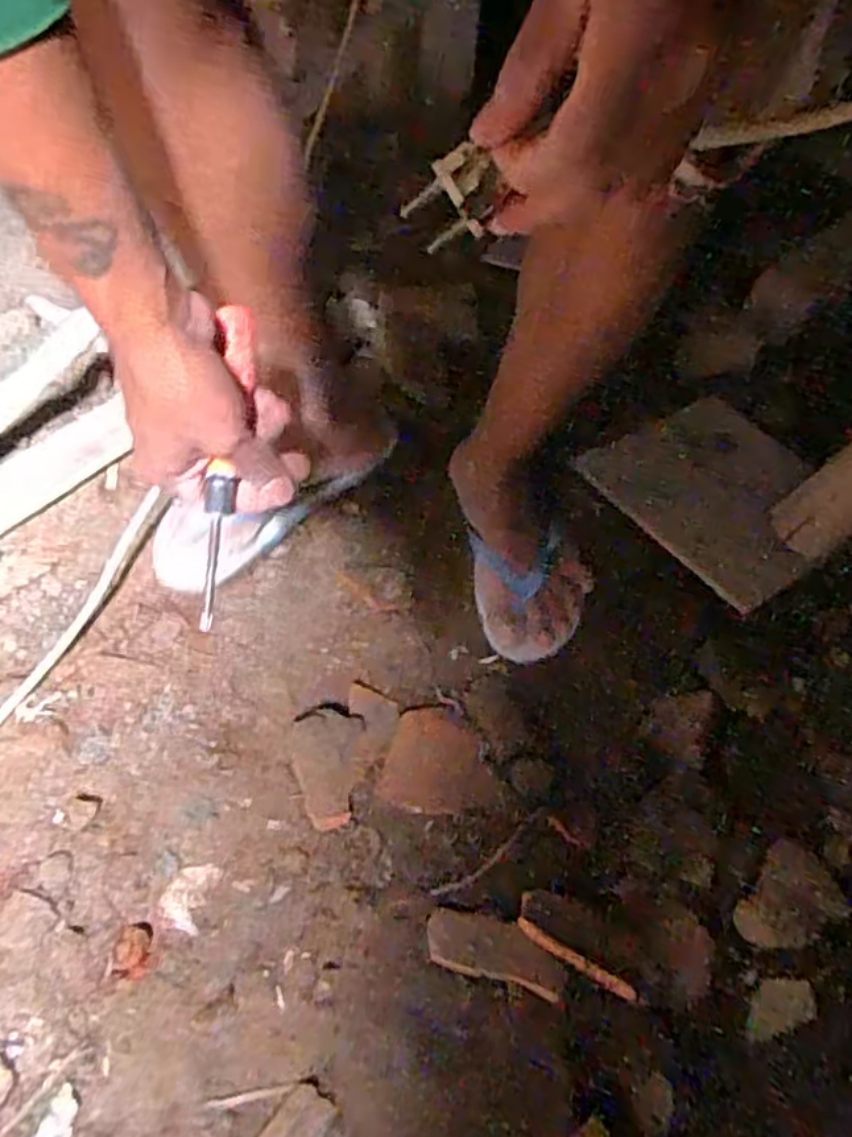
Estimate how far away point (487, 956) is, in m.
0.539
